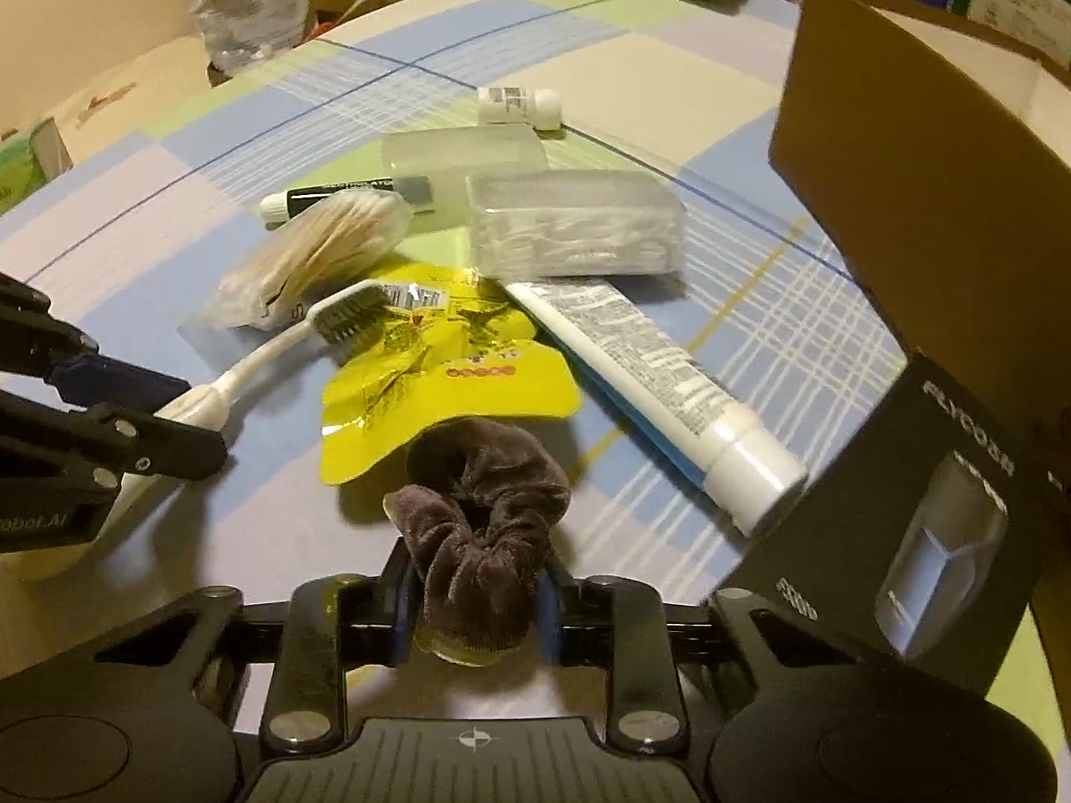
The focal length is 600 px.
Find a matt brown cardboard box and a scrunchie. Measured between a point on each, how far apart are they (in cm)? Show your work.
Matt brown cardboard box: pixel (905, 181), depth: about 18.4 cm
Scrunchie: pixel (488, 499), depth: about 13.2 cm
Gap in the image plane: about 21.0 cm
Depth gap = 18.4 - 13.2 = 5.2 cm
Total distance = sqrt(gap in the image plane^2 + depth gap^2) = sqrt(21.0^2 + 5.2^2) = 21.6 cm
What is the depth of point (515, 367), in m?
0.18
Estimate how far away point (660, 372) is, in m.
0.18
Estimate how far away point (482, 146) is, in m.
0.26
